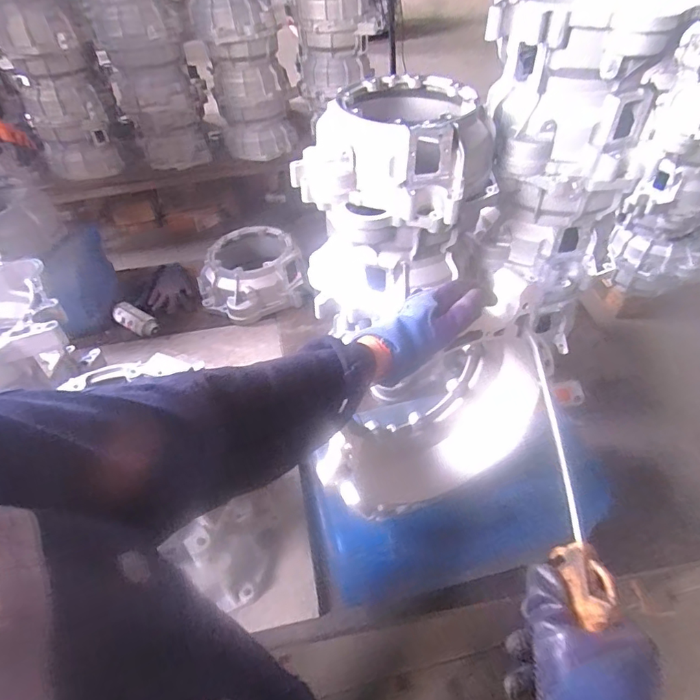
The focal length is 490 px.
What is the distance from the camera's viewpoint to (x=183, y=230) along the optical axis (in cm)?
249.4

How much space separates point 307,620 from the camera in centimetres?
83.2

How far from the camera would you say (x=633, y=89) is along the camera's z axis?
79.4 centimetres

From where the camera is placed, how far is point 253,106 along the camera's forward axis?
2012 mm

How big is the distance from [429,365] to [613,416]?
41.5 cm

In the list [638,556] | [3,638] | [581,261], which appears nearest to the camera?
[3,638]

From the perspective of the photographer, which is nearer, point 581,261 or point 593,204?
point 593,204

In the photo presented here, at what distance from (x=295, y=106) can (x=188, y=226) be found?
2.707 feet

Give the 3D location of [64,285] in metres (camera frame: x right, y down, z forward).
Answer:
(-0.702, -0.159, 1.198)

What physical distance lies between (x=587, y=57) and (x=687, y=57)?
2.809 ft

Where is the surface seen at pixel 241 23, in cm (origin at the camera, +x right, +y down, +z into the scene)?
(-40.0, -120.6, 180.4)

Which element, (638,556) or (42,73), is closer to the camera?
(638,556)

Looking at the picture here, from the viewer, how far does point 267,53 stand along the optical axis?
1.879 m

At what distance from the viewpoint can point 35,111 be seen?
198.5cm

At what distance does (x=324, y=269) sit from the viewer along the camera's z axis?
1.034 meters

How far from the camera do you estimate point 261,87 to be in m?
1.971

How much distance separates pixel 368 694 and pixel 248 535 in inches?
22.07

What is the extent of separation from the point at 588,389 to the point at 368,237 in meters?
0.649

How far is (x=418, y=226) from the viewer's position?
80.6cm

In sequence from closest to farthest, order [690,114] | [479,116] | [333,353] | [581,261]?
1. [333,353]
2. [479,116]
3. [581,261]
4. [690,114]

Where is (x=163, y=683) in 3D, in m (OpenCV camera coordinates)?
(-0.070, 0.125, 0.183)

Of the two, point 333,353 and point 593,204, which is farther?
point 593,204

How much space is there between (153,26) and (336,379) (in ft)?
6.522
